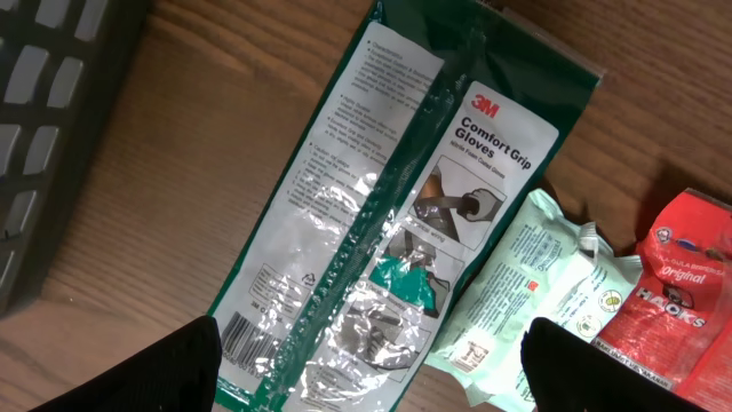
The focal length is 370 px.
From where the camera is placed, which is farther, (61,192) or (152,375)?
(61,192)

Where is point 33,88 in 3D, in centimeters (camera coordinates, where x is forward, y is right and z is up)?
(17.1, -15.6, 5.5)

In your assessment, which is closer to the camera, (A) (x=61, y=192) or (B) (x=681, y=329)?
(B) (x=681, y=329)

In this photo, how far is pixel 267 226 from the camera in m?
0.23

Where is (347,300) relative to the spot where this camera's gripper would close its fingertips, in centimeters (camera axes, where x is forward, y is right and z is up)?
(13.3, -1.2, -2.4)

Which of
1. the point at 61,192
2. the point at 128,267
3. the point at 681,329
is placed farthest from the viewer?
the point at 128,267

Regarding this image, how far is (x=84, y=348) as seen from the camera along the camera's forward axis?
25.6 cm

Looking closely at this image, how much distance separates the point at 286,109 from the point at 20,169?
0.461ft

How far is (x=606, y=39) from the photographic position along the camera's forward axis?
8.58 inches

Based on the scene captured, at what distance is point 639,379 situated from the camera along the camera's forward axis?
0.208ft

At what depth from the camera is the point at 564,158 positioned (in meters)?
0.23

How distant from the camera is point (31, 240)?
0.22 metres

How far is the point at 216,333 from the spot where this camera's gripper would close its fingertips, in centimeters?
3.8

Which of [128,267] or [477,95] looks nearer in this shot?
[477,95]

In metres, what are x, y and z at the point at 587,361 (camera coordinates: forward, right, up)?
(0.070, 0.041, -0.029)

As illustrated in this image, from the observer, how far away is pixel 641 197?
228 millimetres

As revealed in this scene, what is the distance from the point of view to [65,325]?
0.26 meters

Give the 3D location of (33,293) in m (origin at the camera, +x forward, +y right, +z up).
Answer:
(0.249, -0.227, -0.059)

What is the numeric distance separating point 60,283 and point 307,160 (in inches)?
7.61

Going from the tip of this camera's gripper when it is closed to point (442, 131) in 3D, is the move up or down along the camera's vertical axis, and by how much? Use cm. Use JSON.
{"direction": "up", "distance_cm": 7.7}

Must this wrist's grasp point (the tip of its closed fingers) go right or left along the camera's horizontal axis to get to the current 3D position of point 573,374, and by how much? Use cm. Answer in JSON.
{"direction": "right", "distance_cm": 4.2}

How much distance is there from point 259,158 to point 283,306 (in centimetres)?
9.4

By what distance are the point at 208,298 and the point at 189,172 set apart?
8.4 centimetres

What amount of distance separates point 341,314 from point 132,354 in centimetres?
15.4

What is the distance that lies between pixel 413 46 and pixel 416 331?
0.556 ft

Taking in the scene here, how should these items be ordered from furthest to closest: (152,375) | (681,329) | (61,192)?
1. (61,192)
2. (681,329)
3. (152,375)

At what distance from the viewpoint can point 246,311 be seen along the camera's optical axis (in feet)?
0.77
